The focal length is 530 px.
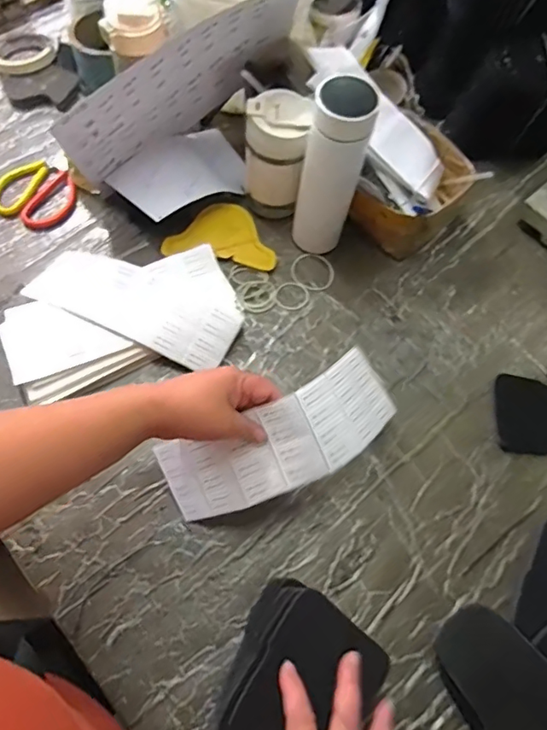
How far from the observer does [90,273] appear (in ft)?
2.08

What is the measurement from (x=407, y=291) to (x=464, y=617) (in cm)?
37.1

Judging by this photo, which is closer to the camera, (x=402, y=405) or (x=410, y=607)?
(x=410, y=607)

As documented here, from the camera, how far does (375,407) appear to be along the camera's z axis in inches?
21.90

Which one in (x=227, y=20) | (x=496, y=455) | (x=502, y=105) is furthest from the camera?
(x=502, y=105)

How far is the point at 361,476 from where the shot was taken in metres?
0.59

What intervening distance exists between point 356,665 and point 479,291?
467 mm

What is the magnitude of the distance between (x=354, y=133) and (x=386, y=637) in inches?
19.37

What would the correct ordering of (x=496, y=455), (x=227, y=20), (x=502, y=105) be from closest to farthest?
(x=227, y=20) < (x=496, y=455) < (x=502, y=105)

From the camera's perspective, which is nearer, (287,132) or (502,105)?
(287,132)

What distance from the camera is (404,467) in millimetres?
596

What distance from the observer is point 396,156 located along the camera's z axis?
632mm

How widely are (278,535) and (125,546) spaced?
6.18 inches

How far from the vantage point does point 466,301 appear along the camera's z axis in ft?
2.25

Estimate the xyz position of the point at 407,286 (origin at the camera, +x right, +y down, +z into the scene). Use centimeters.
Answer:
(17.4, -10.3, 68.7)

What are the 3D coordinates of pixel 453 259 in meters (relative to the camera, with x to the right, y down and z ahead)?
(0.241, -0.144, 0.710)

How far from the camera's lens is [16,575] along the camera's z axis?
1206 millimetres

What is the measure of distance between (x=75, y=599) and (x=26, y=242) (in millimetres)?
440

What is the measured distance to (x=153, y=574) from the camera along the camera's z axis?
53.5 centimetres

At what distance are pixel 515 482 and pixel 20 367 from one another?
56.1cm

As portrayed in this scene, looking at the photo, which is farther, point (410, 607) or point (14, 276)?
point (14, 276)

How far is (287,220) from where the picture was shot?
28.10 inches

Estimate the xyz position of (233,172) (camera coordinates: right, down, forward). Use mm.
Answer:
(-57, -272, 722)
